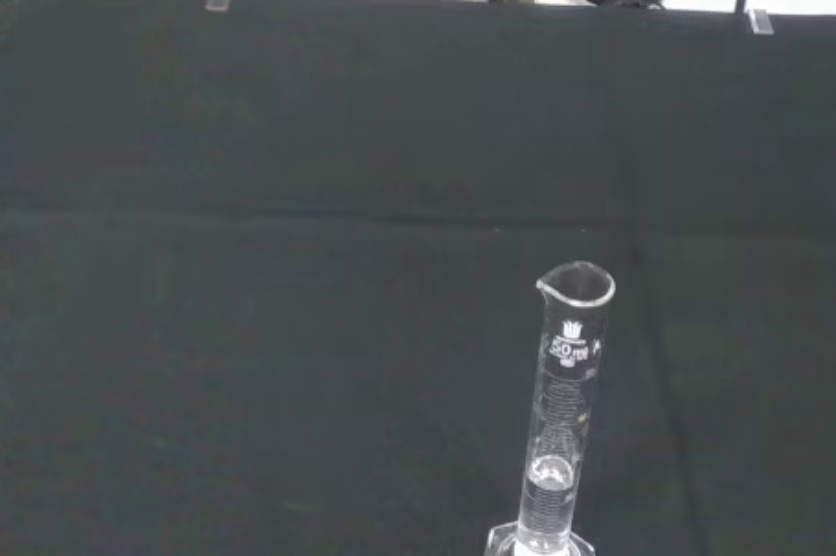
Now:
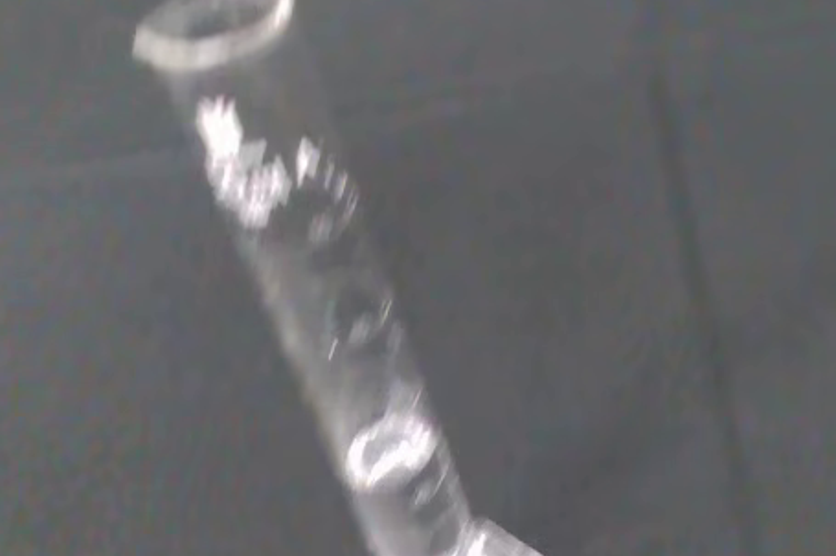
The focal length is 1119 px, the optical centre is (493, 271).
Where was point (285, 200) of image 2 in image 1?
[584, 360]
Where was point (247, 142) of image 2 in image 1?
[582, 334]
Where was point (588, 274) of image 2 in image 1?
[604, 370]
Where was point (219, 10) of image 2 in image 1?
[579, 276]
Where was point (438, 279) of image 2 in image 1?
[506, 355]
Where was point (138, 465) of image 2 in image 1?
[320, 446]
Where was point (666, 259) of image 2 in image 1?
[651, 370]
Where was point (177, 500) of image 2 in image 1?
[350, 473]
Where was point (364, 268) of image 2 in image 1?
[593, 389]
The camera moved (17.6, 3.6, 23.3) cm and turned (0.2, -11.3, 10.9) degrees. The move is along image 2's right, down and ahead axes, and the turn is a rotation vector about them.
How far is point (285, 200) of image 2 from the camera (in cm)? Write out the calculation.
Same point in image 1: (584, 360)
Lens distortion: small
Corrected for the turn = (584, 360) rotated by (-0.2, 11.3, -10.9) degrees = (828, 326)
Shift in x = 828 - 285 = 543 px
Pixels from centre = 828 - 493 = 335 px
Depth = (focal length · move right - pixels from centre · move ahead) / shift = (1119 · 17.6 - 335 · 23.3) / 543 = (19694.4 - 7805.5) / 543 = 11888.9 / 543 = 21.9 cm
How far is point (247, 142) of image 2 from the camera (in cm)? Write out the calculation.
Same point in image 1: (582, 334)
Lens distortion: small
Corrected for the turn = (582, 334) rotated by (-0.2, 11.3, -10.9) degrees = (821, 300)
Shift in x = 821 - 247 = 574 px
Pixels from centre = 821 - 493 = 328 px
Depth = (focal length · move right - pixels from centre · move ahead) / shift = (1119 · 17.6 - 328 · 23.3) / 574 = (19694.4 - 7642.4) / 574 = 12052 / 574 = 21.0 cm
